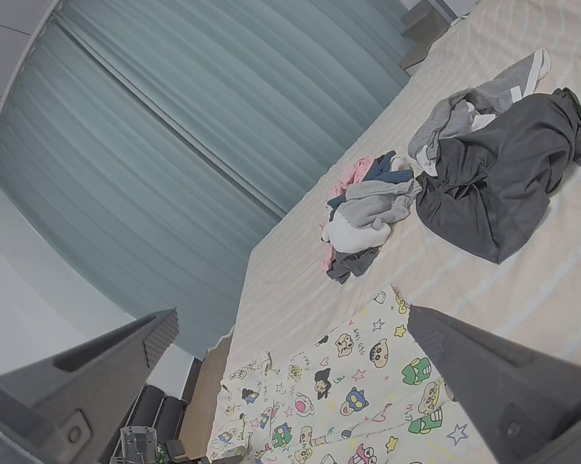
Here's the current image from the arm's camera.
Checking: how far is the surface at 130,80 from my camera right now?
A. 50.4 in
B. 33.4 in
A. 50.4 in
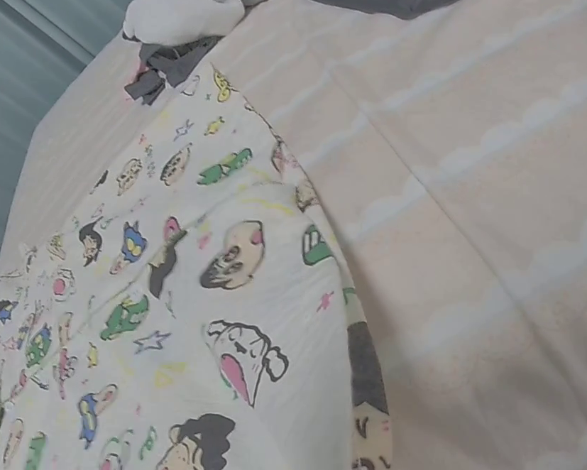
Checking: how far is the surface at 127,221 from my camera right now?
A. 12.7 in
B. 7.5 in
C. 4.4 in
A. 12.7 in
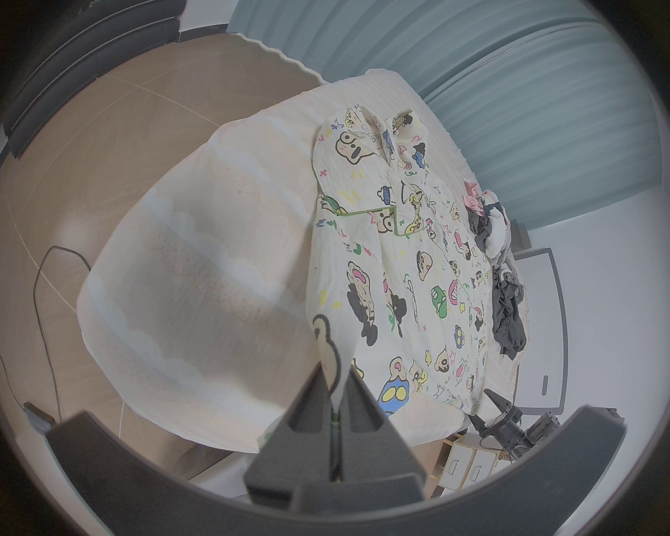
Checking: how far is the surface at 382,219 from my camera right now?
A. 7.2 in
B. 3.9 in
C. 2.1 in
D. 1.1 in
A. 7.2 in
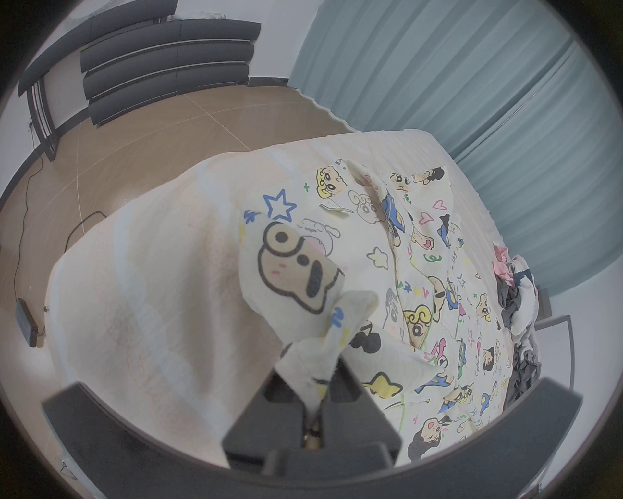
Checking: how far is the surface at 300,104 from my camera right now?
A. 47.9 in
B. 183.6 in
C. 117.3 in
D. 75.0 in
A. 47.9 in
